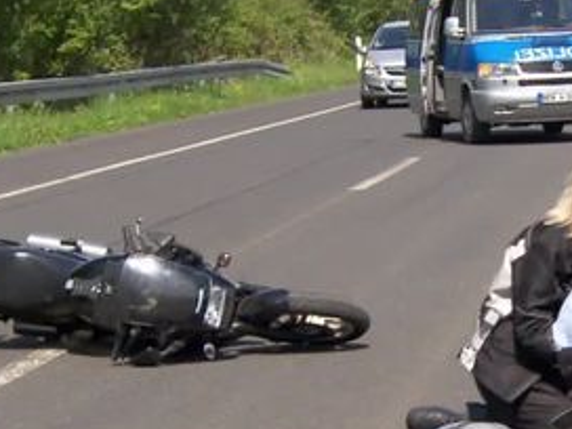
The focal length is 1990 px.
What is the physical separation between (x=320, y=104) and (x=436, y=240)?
24.4 m

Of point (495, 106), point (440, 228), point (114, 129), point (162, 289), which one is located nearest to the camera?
point (162, 289)

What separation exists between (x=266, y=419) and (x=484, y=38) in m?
16.9

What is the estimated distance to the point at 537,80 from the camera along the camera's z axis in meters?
24.3

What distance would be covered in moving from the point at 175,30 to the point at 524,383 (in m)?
42.3

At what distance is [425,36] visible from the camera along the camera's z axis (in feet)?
87.0

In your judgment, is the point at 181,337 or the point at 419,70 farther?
the point at 419,70

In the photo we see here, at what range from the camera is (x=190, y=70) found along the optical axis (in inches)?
1589

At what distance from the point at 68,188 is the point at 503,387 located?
13.1 metres

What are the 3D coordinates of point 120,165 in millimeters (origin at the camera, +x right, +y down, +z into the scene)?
(-1866, -559, 22770)

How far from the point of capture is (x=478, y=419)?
727 cm

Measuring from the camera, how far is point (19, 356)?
9750 millimetres

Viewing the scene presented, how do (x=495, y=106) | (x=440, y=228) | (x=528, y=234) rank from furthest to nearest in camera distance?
(x=495, y=106) > (x=440, y=228) > (x=528, y=234)

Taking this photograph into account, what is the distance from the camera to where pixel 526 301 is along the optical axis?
22.3ft

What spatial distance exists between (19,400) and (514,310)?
2.63 m

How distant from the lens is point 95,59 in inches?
1636

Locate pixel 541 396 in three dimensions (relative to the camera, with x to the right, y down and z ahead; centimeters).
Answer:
(88, 63, 680)

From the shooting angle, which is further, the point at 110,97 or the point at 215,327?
the point at 110,97

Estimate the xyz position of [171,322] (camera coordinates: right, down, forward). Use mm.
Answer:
(-516, 489, 9043)

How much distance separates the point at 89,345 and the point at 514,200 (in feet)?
25.7

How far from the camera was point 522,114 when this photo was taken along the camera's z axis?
2439 centimetres

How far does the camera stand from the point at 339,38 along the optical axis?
66815 mm

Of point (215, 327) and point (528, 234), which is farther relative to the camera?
point (215, 327)
